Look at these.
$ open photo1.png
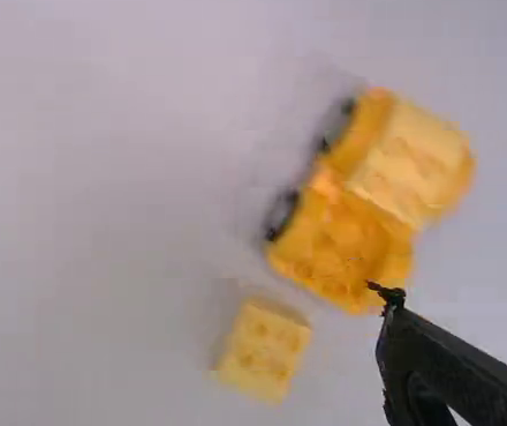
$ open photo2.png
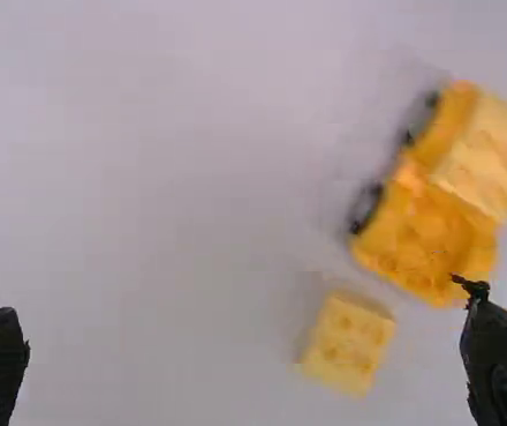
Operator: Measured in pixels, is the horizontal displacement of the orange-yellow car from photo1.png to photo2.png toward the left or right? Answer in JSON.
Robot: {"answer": "right"}
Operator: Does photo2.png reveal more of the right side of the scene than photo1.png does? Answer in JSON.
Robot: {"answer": "no"}
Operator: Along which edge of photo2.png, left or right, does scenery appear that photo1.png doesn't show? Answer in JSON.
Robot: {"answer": "left"}
